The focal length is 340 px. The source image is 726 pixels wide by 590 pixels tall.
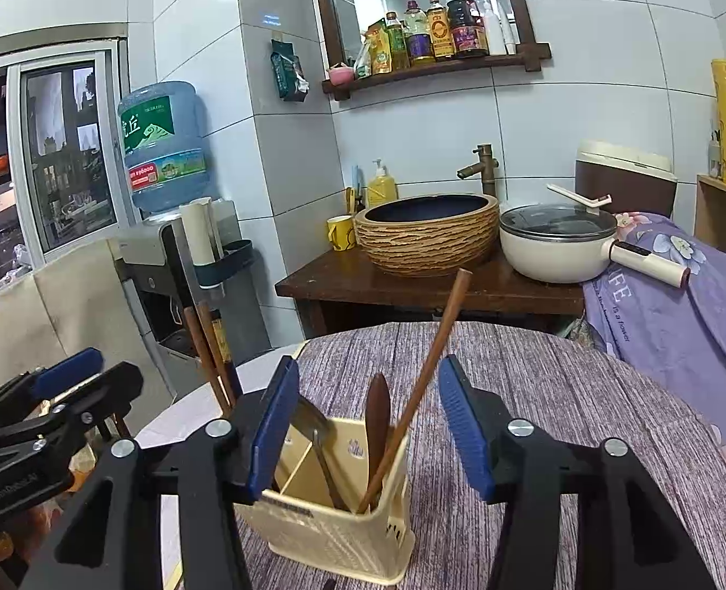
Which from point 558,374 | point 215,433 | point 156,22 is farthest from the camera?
point 156,22

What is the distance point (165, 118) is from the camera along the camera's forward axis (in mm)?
737

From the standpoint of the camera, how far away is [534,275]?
0.647 metres

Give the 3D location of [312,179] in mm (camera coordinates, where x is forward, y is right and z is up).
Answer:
(1067, -169, 377)

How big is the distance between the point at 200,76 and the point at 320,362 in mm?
965

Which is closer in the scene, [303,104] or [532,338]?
[532,338]

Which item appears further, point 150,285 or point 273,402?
point 150,285

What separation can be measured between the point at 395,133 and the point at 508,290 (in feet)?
2.272

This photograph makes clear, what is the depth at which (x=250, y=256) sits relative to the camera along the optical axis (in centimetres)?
95.7

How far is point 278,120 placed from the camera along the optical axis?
2.956ft

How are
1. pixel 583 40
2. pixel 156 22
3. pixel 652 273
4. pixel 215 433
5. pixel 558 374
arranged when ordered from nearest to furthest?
pixel 215 433
pixel 558 374
pixel 652 273
pixel 583 40
pixel 156 22

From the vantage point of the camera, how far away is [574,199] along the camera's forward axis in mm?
607

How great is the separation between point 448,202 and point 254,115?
62.7 cm

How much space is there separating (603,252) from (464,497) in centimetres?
53.1

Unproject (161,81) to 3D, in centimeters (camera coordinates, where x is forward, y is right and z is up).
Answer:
(91.7, -76.2, 78.0)

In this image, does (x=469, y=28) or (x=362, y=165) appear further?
(x=362, y=165)

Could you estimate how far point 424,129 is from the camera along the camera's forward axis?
100.9 cm

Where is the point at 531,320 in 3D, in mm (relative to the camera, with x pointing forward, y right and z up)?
(660, 357, -59)

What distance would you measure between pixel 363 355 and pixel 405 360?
0.070 metres

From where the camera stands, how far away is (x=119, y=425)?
1.651 ft

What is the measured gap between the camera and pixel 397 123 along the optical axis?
1.040m

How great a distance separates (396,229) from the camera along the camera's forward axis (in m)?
0.738

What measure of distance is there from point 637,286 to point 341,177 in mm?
1028
